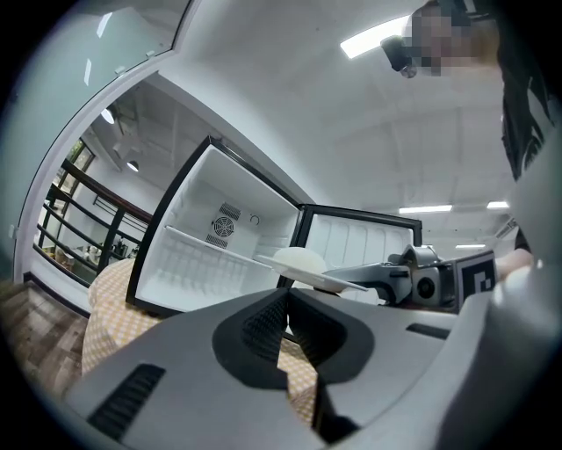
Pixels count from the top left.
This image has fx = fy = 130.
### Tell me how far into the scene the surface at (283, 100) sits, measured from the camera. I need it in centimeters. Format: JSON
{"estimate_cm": 175.2}

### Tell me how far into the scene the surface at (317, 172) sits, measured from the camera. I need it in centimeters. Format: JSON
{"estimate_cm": 237.8}

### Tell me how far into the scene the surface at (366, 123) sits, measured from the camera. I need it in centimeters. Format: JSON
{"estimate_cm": 189.0}

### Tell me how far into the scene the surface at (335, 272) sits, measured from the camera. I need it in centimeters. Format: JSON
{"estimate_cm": 15.5}

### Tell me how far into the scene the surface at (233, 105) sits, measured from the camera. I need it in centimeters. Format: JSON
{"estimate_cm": 121.2}

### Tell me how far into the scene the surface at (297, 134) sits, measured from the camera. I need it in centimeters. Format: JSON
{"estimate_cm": 198.2}

